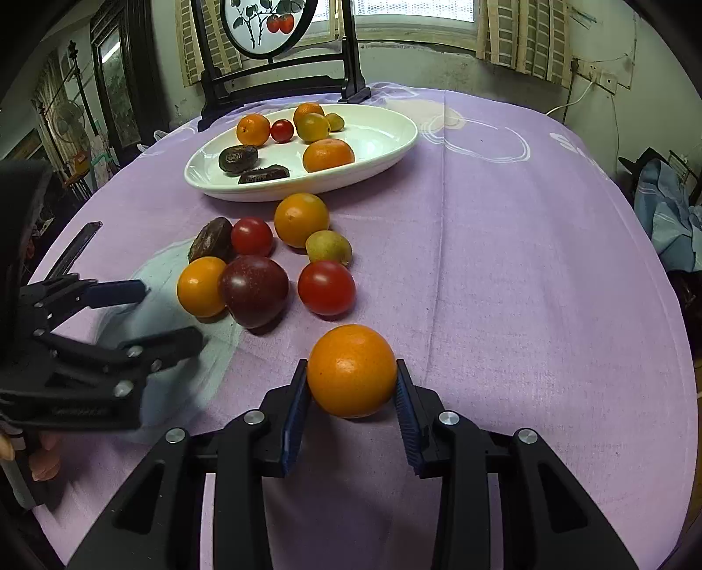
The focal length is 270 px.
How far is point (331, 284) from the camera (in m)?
0.133
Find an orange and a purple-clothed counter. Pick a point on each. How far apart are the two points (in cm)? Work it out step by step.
Orange: pixel (352, 371), depth ≈ 9.5 cm
Purple-clothed counter: pixel (505, 272), depth ≈ 15.3 cm
Gap in the image plane ≈ 10.7 cm
Depth gap = 15.3 - 9.5 = 5.8 cm
Total distance = √(gap in the image plane² + depth gap²) = √(10.7² + 5.8²) = 12.2 cm
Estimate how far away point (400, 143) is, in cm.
24.6
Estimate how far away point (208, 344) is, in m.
0.143
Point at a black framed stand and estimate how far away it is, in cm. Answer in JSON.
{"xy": [292, 89], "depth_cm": 41.0}
